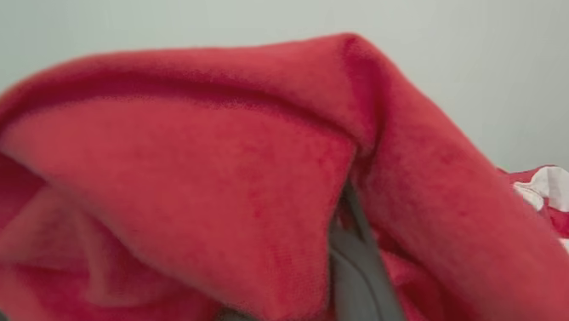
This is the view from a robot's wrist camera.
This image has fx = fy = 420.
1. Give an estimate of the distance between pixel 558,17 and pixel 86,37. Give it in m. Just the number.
0.716
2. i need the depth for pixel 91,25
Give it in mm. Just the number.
614
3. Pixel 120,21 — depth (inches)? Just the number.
24.1
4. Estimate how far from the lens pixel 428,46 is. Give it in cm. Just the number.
62.2
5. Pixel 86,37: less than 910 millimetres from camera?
Yes
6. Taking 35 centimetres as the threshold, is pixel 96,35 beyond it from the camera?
Yes
